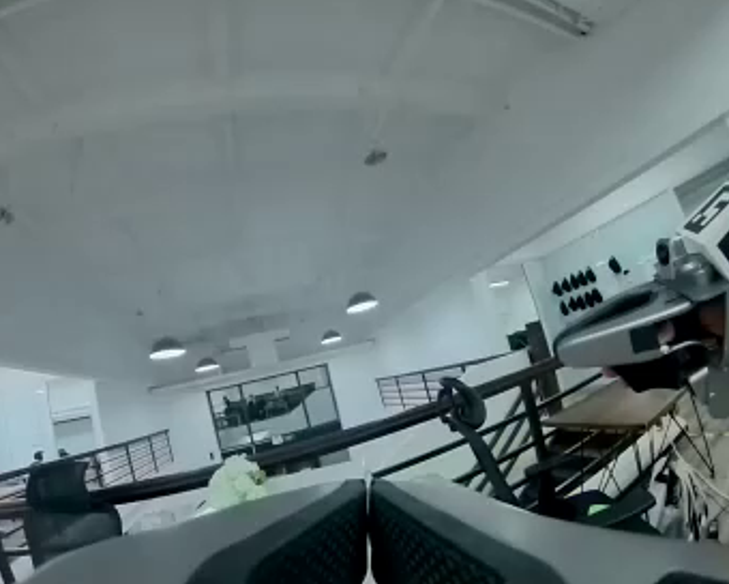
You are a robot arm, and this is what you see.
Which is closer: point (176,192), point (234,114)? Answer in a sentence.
Point (234,114) is in front.
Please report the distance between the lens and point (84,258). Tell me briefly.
About 3.46 m.
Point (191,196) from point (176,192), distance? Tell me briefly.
Close to 0.18 m.
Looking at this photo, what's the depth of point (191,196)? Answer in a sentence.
I'd say 3.40 m.
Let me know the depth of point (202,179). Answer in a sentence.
Its depth is about 3.22 m.
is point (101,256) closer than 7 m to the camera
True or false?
true
